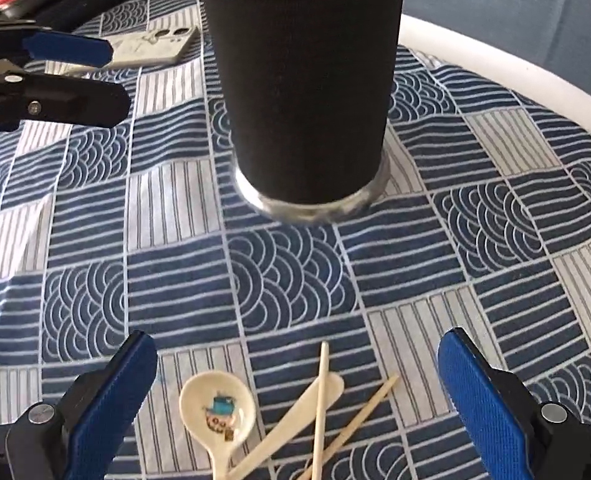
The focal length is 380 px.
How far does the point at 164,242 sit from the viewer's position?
258mm

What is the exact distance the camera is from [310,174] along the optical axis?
229 millimetres

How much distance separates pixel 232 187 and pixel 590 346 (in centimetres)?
28.4

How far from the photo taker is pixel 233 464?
181mm

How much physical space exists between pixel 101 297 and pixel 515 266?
0.283 meters

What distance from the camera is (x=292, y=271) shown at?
24.2cm

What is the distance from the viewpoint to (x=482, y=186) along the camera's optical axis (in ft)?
0.882

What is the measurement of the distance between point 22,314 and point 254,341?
181 millimetres

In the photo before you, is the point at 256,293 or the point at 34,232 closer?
the point at 256,293

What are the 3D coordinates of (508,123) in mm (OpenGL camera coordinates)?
(196, 106, -301)

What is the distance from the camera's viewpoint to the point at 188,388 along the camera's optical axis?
0.629 ft

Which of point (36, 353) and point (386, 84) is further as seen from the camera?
point (36, 353)

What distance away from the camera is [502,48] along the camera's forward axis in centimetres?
35.4

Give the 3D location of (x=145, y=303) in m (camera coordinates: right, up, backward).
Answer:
(-0.097, -0.042, -0.234)

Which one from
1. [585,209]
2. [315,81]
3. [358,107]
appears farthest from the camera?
[585,209]

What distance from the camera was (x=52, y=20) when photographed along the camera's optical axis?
0.404 meters

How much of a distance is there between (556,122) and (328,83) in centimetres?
27.9

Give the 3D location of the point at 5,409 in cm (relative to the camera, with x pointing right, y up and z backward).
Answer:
(-20.3, -12.1, -19.2)

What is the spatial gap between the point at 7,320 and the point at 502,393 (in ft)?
1.008

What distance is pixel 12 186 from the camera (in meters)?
0.298

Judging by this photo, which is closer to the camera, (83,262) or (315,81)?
(315,81)

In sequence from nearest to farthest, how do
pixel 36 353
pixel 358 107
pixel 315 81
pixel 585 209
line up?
1. pixel 315 81
2. pixel 358 107
3. pixel 36 353
4. pixel 585 209
